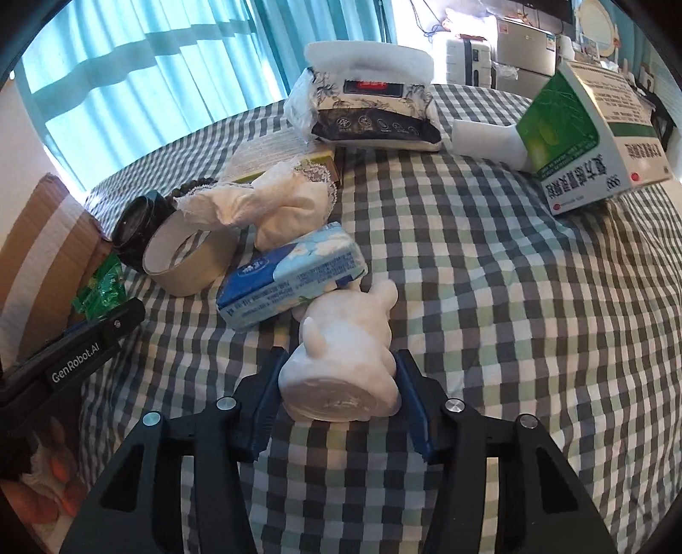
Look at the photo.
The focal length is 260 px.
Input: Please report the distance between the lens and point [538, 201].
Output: Measured from the camera, point [538, 201] is 0.145 m away.
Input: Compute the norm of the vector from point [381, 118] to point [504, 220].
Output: distance from point [381, 118] to point [504, 220] is roughly 0.114 m
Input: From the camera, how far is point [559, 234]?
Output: Along the camera's viewing axis, point [559, 234] is 0.118 m out.
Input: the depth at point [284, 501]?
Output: The range from the camera to point [284, 501] is 0.091 m.
